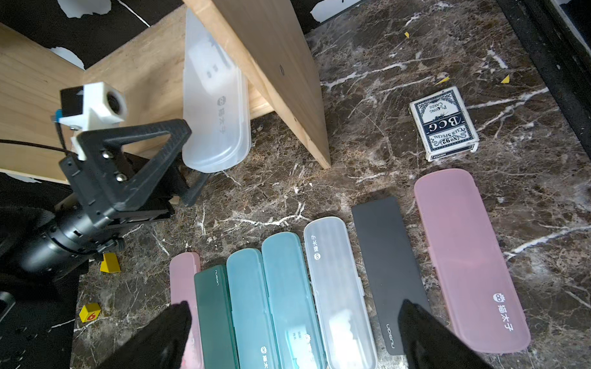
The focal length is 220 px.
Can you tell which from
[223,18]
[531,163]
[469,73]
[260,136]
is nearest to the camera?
[223,18]

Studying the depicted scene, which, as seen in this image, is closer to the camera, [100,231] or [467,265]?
[100,231]

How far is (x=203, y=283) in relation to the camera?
43.2 cm

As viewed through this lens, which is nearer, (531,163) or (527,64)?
(531,163)

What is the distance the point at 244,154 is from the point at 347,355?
31.4 centimetres

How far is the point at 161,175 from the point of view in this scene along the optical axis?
0.178 m

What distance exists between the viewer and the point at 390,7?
43.2 cm

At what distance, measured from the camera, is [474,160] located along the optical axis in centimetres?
32.7

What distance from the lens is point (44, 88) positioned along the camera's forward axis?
13.52 inches

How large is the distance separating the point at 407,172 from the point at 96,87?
0.415 m

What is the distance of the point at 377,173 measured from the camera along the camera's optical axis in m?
0.376

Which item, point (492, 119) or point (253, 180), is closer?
point (492, 119)

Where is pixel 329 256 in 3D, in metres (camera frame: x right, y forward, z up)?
(0.056, 0.360, -0.112)

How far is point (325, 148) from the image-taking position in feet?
1.260

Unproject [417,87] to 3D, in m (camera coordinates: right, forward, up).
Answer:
(0.210, 0.380, 0.155)

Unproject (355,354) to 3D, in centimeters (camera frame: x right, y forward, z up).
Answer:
(8.8, 31.6, -23.3)

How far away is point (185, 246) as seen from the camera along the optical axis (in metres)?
0.501

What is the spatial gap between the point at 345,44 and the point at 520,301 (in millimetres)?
476

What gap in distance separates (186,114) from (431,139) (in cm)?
34.2

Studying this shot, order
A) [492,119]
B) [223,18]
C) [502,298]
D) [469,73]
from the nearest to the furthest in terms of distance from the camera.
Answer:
1. [223,18]
2. [502,298]
3. [492,119]
4. [469,73]

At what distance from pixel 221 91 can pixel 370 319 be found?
35.9 cm

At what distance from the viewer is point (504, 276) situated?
275mm

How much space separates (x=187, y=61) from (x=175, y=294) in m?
0.439
